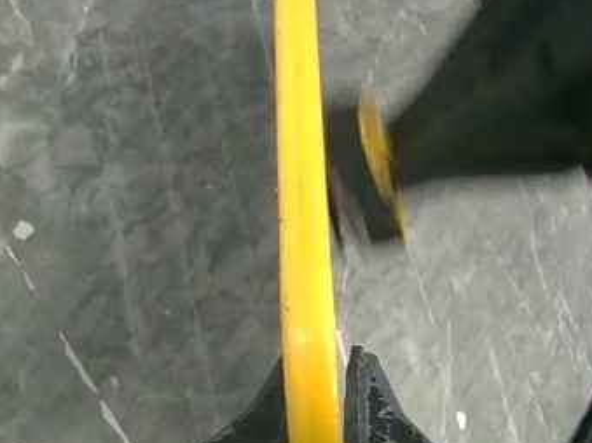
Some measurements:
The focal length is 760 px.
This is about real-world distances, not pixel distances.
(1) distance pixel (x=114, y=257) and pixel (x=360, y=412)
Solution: The distance of pixel (x=114, y=257) from pixel (x=360, y=412) is about 0.203 meters.
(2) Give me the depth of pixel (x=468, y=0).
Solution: From where the picture was taken, pixel (x=468, y=0) is about 0.578 meters away.
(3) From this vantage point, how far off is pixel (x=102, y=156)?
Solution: From the lens, pixel (x=102, y=156) is about 0.304 meters away.
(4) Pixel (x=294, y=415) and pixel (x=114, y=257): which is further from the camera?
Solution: Comparing pixel (x=114, y=257) and pixel (x=294, y=415), the more distant object is pixel (x=114, y=257).
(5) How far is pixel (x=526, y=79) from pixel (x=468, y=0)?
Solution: The distance from pixel (x=526, y=79) to pixel (x=468, y=0) is 0.384 meters.
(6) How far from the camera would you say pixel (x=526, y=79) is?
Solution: Pixel (x=526, y=79) appears at a camera distance of 0.221 meters.
